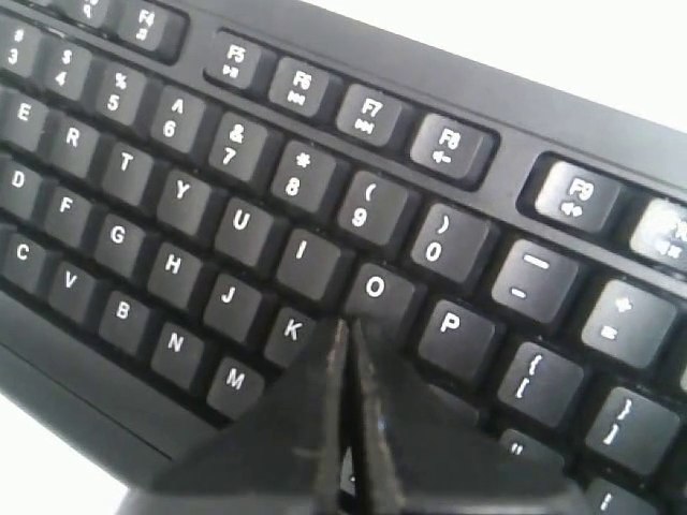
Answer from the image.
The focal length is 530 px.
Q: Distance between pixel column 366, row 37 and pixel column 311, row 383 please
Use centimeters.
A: roughly 8.3 centimeters
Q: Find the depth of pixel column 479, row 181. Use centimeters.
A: The camera is 11.9 centimeters from pixel column 479, row 181.
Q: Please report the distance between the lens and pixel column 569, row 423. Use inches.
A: 4.4 inches, roughly.
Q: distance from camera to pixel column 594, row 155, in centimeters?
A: I'd estimate 11.1 centimeters.
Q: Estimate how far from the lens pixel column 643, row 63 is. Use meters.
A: 0.124 meters, roughly.
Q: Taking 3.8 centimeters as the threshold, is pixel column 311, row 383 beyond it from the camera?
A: Yes
